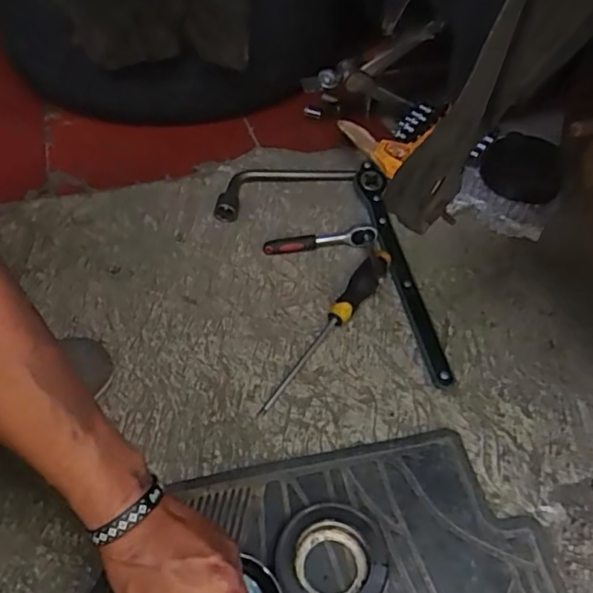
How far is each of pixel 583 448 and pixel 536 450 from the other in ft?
0.162

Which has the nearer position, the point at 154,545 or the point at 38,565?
the point at 154,545

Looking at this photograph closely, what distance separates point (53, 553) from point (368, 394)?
0.335 m

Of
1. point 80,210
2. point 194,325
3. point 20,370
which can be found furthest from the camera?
point 80,210

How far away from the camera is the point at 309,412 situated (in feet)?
2.019

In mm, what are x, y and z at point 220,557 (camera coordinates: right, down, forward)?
(-49, 169, 382)

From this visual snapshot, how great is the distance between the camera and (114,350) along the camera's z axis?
2.139 feet

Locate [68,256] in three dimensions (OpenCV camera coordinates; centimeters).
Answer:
(-28.3, -5.0, 72.4)

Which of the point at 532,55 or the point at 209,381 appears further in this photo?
the point at 209,381

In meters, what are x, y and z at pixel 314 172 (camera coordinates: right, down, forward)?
(0.025, -0.176, 0.831)

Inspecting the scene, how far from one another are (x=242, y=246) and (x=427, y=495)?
14.56 inches

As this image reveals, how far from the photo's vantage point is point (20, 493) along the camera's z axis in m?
0.542

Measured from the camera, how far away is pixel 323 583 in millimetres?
510

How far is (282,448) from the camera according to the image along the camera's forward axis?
1.932 feet

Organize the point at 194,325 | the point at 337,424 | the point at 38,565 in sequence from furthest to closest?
the point at 194,325, the point at 337,424, the point at 38,565

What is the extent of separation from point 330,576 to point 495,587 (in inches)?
5.59

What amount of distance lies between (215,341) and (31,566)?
0.279 m

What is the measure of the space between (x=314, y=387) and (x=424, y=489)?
0.151 meters

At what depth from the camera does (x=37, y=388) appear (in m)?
0.353

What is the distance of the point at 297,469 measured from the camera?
570mm

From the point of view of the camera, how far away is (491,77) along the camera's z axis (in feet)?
1.098

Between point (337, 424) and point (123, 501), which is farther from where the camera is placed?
point (337, 424)

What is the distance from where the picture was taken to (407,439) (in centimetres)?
59.8
